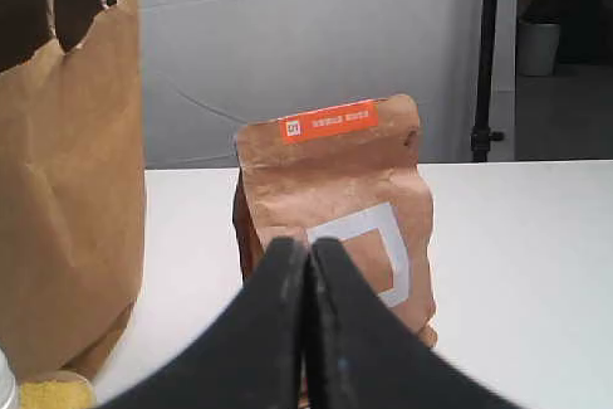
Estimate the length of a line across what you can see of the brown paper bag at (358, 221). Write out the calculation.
Actual size ≈ 13.1 cm
Opposite edges: (235, 225), (431, 219)
Apparent size = sqrt((431 - 235)^2 + (225 - 219)^2) = 196 px
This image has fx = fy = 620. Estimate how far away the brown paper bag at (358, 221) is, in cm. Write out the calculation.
Depth = focal length * actual size / apparent size = 620 * 13.1 / 196 = 41.4 cm
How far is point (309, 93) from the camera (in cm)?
93.8
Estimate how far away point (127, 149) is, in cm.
38.5
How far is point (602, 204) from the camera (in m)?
0.596
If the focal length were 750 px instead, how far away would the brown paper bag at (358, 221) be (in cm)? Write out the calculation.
Depth = focal length * actual size / apparent size = 750 * 13.1 / 196 = 50.1 cm
